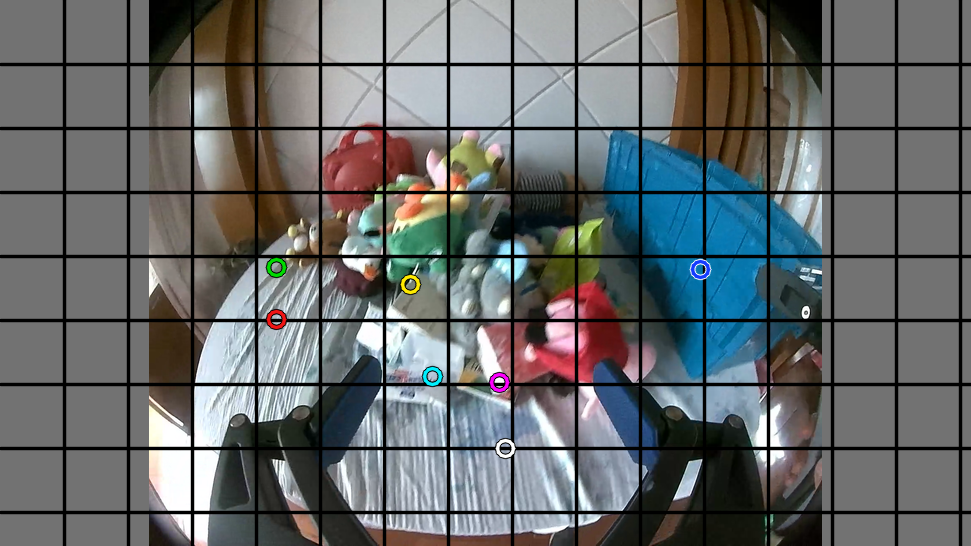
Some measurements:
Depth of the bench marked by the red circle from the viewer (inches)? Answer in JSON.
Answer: {"answer_in": 17.7}
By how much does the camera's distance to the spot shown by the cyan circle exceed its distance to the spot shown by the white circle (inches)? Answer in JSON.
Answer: {"answer_in": 2.4}
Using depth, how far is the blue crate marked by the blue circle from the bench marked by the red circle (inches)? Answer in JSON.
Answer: {"answer_in": 32.2}
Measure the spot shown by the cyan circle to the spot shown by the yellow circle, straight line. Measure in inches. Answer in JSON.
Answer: {"answer_in": 5.5}
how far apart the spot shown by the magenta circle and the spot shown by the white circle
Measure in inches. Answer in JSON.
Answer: {"answer_in": 3.8}
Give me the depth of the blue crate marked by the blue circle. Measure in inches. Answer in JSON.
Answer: {"answer_in": 11.2}
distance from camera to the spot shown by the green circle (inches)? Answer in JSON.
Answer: {"answer_in": 23.3}
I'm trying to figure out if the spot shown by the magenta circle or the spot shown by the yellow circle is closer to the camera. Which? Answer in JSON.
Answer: {"answer": "spot shown by the magenta circle"}
